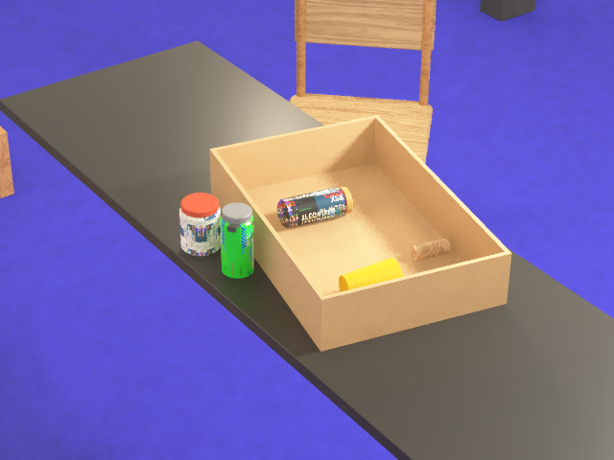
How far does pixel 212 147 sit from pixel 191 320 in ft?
3.410

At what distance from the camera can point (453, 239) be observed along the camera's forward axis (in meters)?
3.036

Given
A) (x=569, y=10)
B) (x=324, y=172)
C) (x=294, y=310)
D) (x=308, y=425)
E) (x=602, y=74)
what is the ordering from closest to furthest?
(x=294, y=310) < (x=324, y=172) < (x=308, y=425) < (x=602, y=74) < (x=569, y=10)

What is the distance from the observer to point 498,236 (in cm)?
472.0

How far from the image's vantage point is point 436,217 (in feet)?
10.129

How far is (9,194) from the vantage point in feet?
16.056

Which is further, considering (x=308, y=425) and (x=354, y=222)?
(x=308, y=425)

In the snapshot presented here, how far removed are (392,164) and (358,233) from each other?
22.8 cm

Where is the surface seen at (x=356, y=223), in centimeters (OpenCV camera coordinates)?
(10.5, -1.3, 312.7)

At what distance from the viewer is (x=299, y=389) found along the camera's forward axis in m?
4.063

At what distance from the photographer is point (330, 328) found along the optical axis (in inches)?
107.82

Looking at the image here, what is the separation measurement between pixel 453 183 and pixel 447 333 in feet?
7.297

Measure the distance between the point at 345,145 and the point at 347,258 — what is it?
1.198ft

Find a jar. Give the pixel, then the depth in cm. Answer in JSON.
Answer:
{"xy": [237, 241], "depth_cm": 289.9}

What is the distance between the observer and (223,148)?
10.362 feet

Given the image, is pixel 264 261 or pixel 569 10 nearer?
pixel 264 261

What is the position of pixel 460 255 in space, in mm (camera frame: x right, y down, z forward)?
(317, 52, 3018)

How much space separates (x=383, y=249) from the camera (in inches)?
119.86
